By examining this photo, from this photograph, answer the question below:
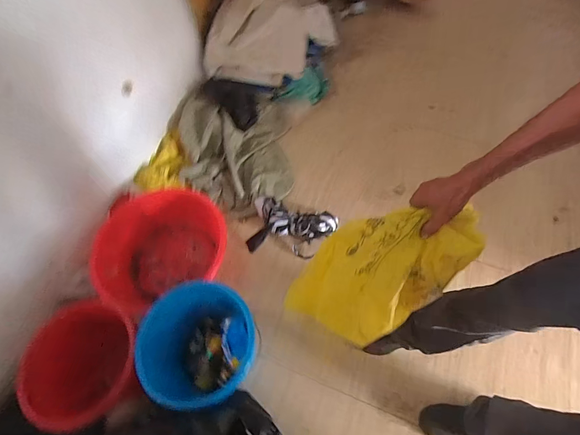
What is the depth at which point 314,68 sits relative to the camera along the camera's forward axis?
1.524 meters

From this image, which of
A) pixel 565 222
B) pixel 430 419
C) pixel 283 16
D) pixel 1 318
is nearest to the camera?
pixel 430 419

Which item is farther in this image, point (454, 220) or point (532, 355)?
point (532, 355)

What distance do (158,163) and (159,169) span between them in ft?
0.125

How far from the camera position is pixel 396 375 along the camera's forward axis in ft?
3.325

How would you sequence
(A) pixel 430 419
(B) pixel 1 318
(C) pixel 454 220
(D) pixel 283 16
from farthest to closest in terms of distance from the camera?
(D) pixel 283 16 → (B) pixel 1 318 → (A) pixel 430 419 → (C) pixel 454 220

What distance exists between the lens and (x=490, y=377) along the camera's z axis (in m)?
0.961

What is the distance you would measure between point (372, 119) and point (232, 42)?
0.737 meters

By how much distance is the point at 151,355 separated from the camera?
800mm

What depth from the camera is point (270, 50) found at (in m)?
1.428

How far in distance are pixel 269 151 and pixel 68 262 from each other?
37.71 inches

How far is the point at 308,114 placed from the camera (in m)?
1.529

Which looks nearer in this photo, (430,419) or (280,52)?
(430,419)

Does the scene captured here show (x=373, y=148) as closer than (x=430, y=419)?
No

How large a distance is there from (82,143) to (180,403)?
105.4 centimetres

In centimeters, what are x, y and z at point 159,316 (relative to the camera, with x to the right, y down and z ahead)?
(-35.0, 26.8, 83.9)

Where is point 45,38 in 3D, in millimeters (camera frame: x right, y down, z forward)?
(-871, -635, 1118)

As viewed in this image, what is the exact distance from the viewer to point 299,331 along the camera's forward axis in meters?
1.094

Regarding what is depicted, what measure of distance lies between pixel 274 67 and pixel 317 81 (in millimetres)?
220

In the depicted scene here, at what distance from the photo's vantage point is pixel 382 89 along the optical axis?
1.693m

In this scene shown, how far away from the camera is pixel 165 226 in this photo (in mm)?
1284

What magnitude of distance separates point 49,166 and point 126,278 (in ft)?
1.675

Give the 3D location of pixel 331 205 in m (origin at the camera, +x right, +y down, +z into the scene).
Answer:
(0.168, -0.049, 1.272)
